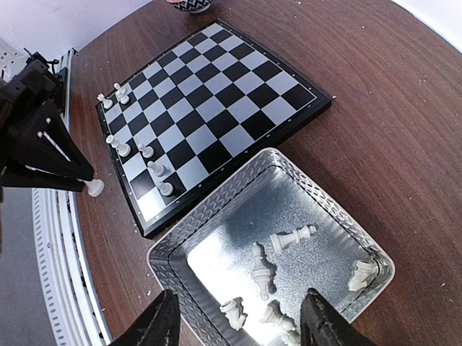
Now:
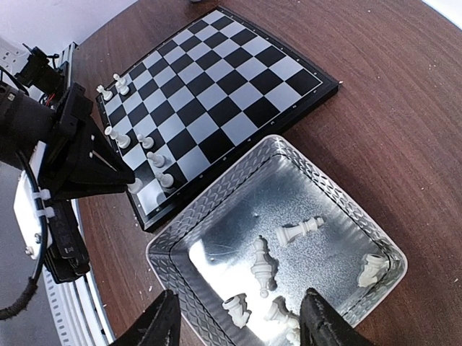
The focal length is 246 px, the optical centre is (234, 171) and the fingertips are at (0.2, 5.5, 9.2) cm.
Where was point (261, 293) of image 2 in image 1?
[262, 296]
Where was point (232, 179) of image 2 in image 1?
[230, 188]
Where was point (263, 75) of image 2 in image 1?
[260, 89]
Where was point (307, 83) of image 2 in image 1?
[302, 98]
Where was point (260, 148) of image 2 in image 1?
[256, 160]
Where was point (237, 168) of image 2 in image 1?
[234, 178]
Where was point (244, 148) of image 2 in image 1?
[241, 159]
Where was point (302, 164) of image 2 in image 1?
[296, 176]
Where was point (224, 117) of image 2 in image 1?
[222, 129]
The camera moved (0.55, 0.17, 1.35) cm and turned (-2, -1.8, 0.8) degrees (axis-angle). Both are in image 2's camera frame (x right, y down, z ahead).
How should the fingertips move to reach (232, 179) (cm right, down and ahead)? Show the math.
Match in image 1: (230, 188)
Lens distortion: small
Without the rotation = (230, 188) rotated by (2, 1.8, -0.8) degrees = (238, 179)
Disparity in x = 238 - 232 = 6 px, too small to triangulate
Estimated depth ≈ 23.8 cm
Right of the camera = (x - centre x) * depth / focal length = (232 - 234) * 23.8 / 246 = -0.2 cm
Down from the camera = (y - centre y) * depth / focal length = (179 - 171) * 23.8 / 246 = 0.8 cm
From the fingertips = (right, down, depth) - fingertips = (-0.2, 0.8, 23.8) - (0.2, 5.5, 9.2) = (-0.4, -4.7, 14.6) cm
Between the fingers? no
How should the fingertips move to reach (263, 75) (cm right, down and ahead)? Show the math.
Match in image 1: (260, 89)
Lens distortion: small
Without the rotation = (260, 89) rotated by (2, 1.8, -0.8) degrees = (267, 79)
Disparity in x = 267 - 263 = 4 px, too small to triangulate
Estimated depth ≈ 28.6 cm
Right of the camera ≈ 3.5 cm
Down from the camera ≈ -11.8 cm
From the fingertips = (right, down, depth) - fingertips = (3.5, -11.8, 28.6) - (0.2, 5.5, 9.2) = (3.3, -17.3, 19.4) cm
Between the fingers? no
